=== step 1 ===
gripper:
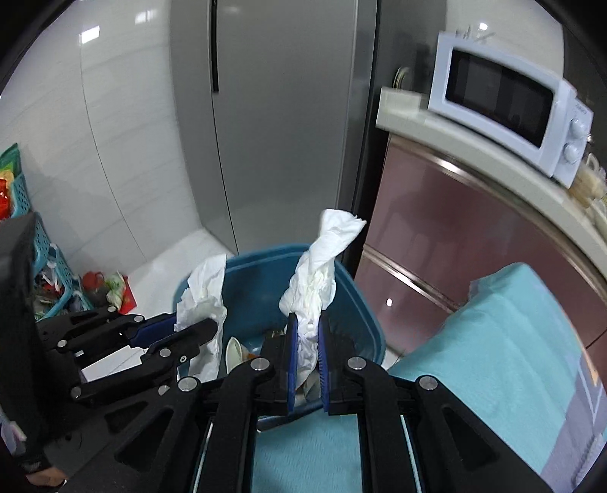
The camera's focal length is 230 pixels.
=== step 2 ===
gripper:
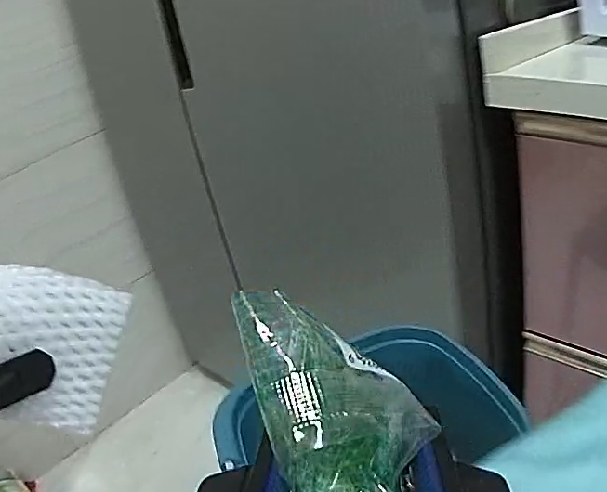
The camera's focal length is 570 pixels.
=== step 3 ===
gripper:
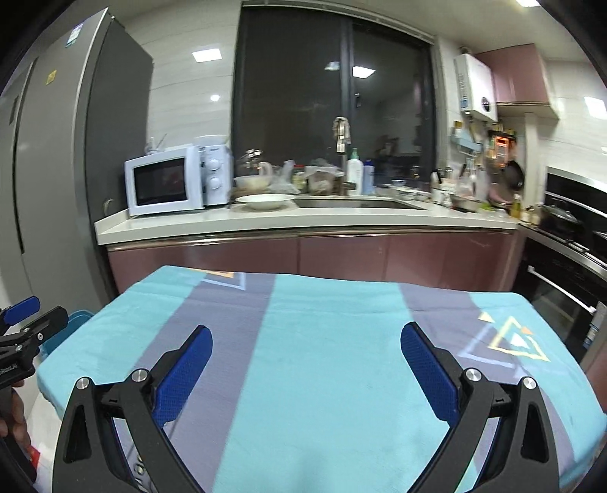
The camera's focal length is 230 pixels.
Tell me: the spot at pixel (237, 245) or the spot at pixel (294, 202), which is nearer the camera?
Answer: the spot at pixel (237, 245)
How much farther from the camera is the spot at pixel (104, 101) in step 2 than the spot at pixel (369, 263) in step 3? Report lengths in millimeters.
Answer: 403 millimeters
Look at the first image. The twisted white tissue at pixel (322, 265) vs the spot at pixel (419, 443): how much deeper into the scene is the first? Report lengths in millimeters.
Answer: 92 millimeters
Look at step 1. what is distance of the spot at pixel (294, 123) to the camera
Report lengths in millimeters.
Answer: 475 millimeters
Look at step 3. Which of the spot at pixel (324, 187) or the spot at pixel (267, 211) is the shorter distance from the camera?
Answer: the spot at pixel (267, 211)
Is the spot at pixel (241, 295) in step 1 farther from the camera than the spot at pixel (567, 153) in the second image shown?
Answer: no
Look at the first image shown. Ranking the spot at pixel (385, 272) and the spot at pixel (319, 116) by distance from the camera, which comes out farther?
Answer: the spot at pixel (385, 272)
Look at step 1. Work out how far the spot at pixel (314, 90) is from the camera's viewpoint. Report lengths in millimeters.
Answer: 390 millimeters
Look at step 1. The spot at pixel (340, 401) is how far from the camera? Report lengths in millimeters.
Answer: 62 millimeters
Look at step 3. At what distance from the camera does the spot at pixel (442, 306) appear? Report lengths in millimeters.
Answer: 391 millimeters
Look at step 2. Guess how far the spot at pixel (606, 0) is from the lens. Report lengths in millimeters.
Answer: 659 millimeters
